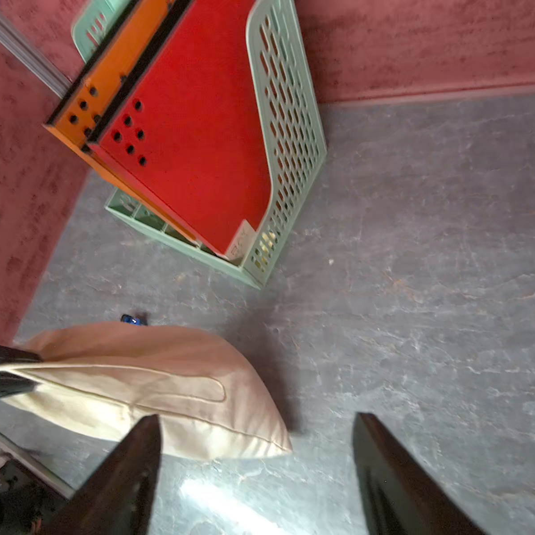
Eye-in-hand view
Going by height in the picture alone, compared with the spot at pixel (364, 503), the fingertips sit higher.
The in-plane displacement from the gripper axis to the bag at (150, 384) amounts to 7.0 centimeters left and 6.9 centimeters down.
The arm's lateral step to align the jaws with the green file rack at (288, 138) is 4.4 centimeters right.
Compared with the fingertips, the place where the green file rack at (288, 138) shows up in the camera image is higher.
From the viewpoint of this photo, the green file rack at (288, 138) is 40.5 centimeters away.
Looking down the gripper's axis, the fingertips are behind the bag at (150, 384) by 8.2 centimeters.
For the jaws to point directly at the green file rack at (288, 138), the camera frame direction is up.
